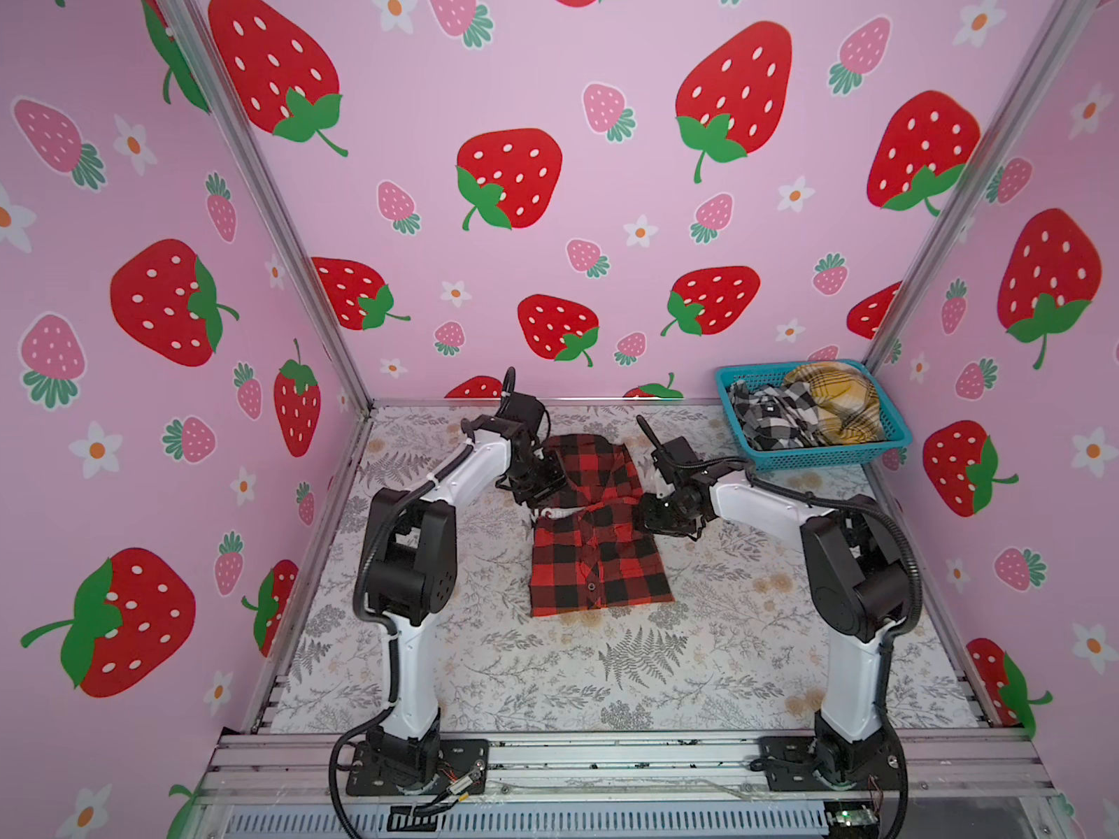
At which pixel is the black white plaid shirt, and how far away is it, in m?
(785, 417), 1.075 m
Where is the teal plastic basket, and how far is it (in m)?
(790, 414), 1.082 m
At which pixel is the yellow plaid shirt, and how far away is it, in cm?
(848, 408), 108.5 cm
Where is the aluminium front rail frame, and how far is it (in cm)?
(261, 784), 74.0 cm
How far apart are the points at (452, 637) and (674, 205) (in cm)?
85.9
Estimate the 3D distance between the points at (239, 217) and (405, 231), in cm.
25.8
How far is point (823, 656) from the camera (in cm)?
85.8
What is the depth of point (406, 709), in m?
0.622
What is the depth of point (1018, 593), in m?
0.790
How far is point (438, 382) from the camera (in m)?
1.216
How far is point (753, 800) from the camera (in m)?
0.726
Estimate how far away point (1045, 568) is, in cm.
74.5
